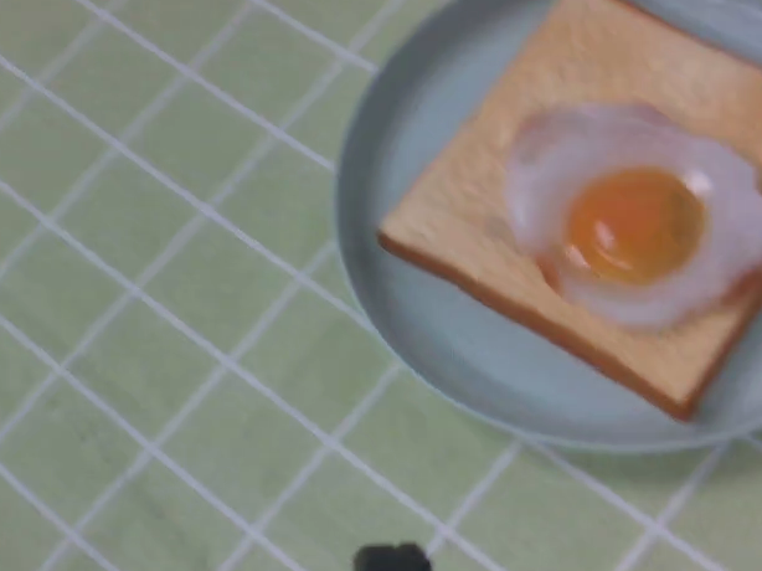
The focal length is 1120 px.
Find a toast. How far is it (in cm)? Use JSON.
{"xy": [606, 55], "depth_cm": 37.9}
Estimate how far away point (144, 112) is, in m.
0.43
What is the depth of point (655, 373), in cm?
33.8
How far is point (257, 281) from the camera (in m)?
0.40
